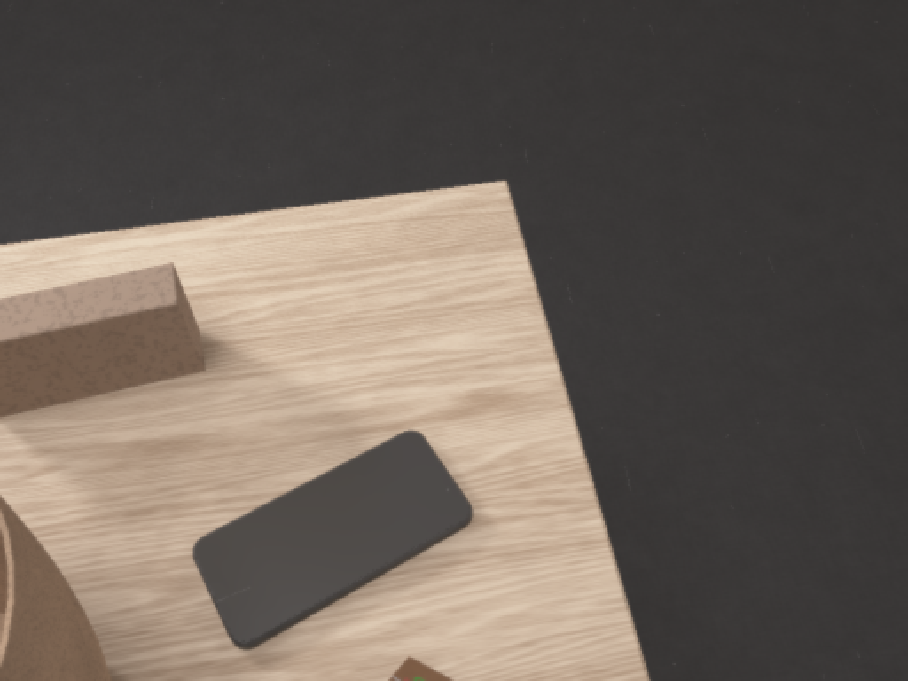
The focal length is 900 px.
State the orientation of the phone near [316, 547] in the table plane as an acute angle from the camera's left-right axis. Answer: 31°
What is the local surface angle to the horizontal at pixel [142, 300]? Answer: 2°
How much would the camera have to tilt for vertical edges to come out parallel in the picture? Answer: 53°
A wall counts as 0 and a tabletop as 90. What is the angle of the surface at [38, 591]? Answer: 1°
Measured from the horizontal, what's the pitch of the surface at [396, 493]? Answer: 0°
